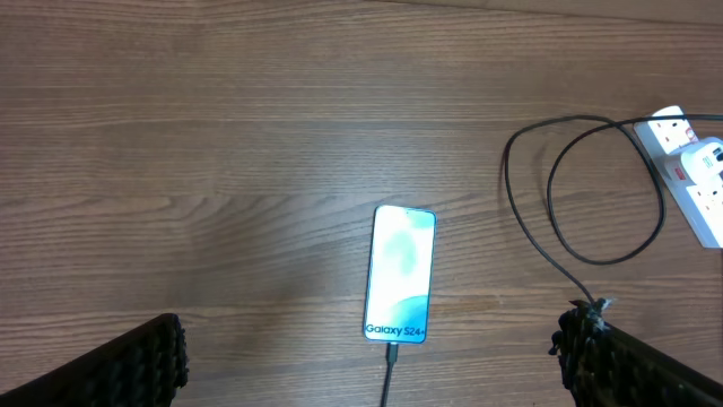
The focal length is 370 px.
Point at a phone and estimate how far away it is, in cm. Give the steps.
Position in the image: (404, 225)
Endpoints: (394, 341), (405, 208)
Size in pixels = sqrt((405 - 394)^2 + (341 - 208)^2) = 133 px
Physical size: about 15.7 cm
Distance = focal length * physical size / size in pixels = 370 * 15.7 / 133 = 43.7 cm
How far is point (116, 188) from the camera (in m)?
0.41
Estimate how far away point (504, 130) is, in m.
0.49
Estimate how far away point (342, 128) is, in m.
0.46
